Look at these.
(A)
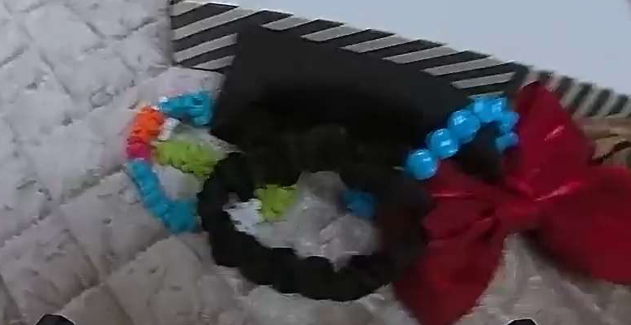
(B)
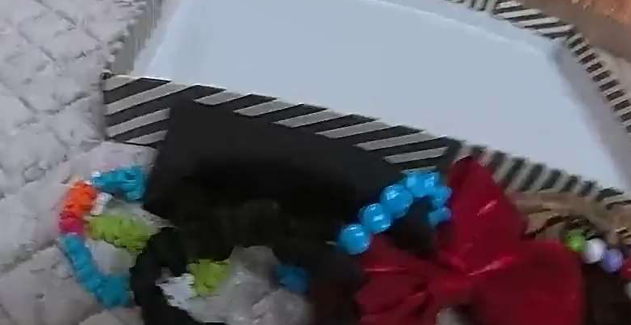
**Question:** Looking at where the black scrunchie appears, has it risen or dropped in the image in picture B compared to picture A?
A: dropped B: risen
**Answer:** A

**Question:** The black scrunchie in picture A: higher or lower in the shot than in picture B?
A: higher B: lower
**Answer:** A

